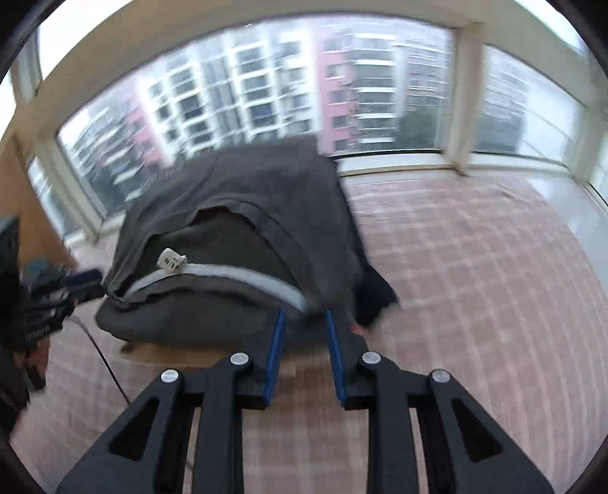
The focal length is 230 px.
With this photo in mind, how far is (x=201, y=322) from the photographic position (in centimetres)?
15.8

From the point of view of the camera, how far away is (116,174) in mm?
444

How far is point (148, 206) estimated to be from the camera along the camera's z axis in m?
0.205

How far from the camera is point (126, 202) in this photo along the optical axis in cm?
51.3

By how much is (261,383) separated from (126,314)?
0.183 m

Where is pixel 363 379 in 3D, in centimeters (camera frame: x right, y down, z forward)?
(1.9, 4.0, 6.6)

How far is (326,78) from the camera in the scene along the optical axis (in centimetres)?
40.3

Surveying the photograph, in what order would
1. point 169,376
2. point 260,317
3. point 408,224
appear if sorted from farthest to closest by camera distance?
point 408,224 > point 260,317 > point 169,376

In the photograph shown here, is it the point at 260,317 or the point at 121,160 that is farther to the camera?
the point at 121,160

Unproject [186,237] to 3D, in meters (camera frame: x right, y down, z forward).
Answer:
(-0.099, -0.015, 0.181)

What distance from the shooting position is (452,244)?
0.989 feet

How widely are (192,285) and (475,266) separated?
1.148ft

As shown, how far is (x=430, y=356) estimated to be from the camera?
0.690 ft

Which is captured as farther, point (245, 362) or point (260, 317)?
point (260, 317)

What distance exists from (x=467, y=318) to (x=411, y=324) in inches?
3.10

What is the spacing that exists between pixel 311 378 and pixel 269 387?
17.7 cm

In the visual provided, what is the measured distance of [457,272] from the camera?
0.271m
